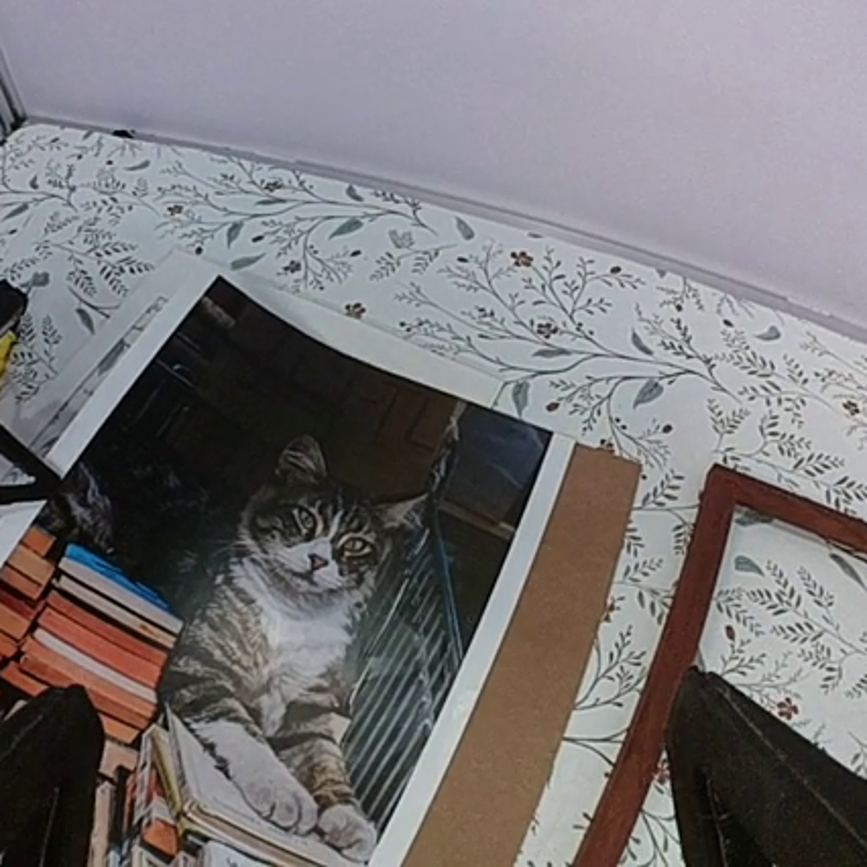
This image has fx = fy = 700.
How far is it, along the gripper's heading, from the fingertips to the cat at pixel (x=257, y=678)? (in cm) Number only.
19.9

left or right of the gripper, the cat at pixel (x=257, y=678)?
left

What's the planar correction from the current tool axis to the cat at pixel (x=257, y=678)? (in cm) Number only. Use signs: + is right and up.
[-6.6, -22.9]

